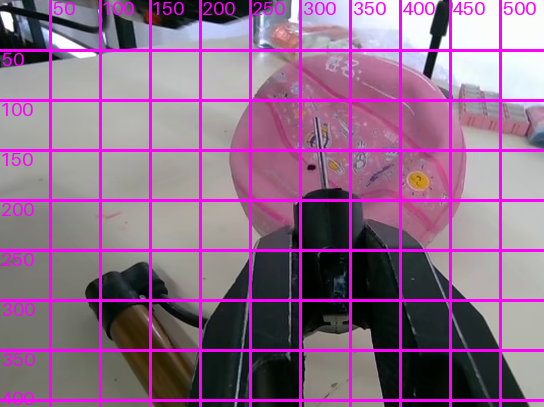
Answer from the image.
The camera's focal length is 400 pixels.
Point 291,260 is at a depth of 8.0 cm.
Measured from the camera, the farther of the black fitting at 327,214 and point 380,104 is point 380,104.
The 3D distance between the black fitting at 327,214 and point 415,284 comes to 2.8 cm.
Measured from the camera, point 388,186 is 23.7 cm away.
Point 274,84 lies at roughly 30.6 cm from the camera.
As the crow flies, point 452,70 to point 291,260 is 75.3 cm.
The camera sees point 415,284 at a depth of 6.7 cm.
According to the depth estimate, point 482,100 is 60.8 cm from the camera.
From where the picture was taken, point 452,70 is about 71.0 cm away.
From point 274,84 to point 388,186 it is 12.6 cm.
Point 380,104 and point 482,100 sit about 42.5 cm from each other.
